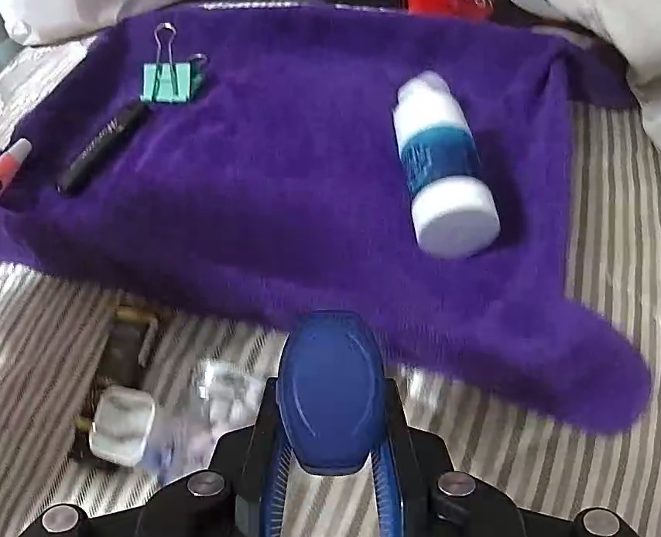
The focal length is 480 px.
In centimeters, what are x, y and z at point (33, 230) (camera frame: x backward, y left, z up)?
(-21.2, 15.4, 2.0)

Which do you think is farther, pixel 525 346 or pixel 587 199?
pixel 587 199

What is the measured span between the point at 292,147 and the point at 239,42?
0.387ft

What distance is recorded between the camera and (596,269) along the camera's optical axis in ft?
0.65

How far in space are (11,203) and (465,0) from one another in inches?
13.30

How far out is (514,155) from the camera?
23.5 centimetres

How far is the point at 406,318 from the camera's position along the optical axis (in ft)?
0.52

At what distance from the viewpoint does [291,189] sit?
240 millimetres

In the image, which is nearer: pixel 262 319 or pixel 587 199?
pixel 262 319

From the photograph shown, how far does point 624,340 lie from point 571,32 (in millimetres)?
245

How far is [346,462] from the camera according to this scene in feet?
0.29

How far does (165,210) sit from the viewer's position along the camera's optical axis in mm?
246

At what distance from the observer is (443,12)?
310 millimetres

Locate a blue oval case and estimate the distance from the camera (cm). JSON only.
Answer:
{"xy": [332, 395], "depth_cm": 9.3}

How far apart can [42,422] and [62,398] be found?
17mm

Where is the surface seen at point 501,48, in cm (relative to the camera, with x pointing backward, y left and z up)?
(-25.1, -10.2, 13.2)

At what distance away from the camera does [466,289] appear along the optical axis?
197 mm
